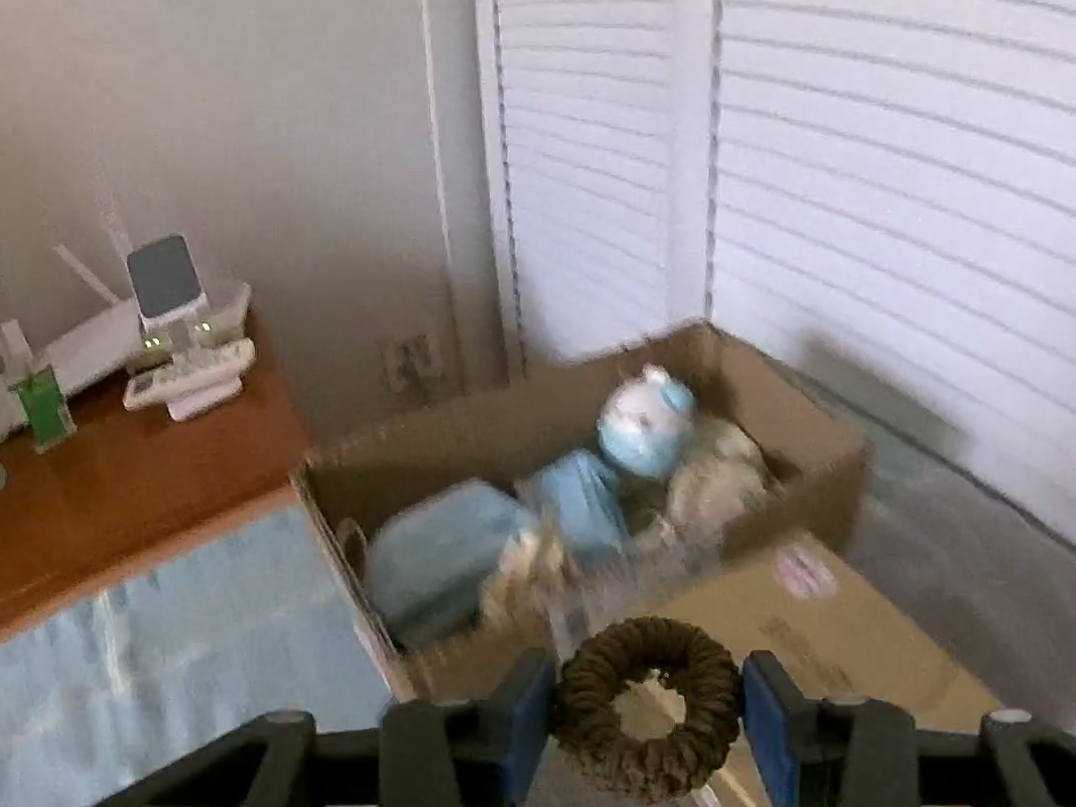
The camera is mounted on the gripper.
Query: I'd like the distance from the camera to the cardboard box at 499,436.
Result: 365mm.
Query: How wide is the brown scrunchie at 634,769 where the fingers would close on it?
Result: 34mm.
